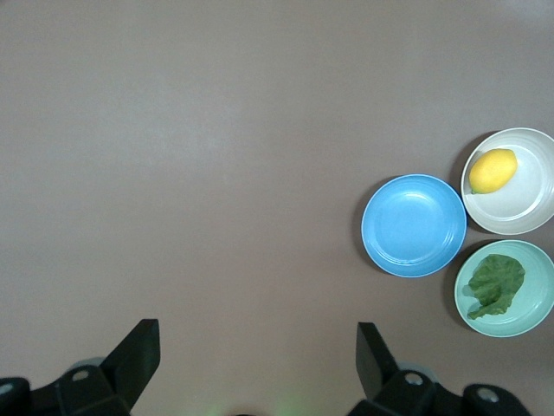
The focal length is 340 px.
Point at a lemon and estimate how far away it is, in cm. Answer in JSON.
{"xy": [492, 170], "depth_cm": 57.3}
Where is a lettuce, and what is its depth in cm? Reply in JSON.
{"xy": [495, 284], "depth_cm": 65.1}
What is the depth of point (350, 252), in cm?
66.4
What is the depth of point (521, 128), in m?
0.598
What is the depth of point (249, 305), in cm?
68.3
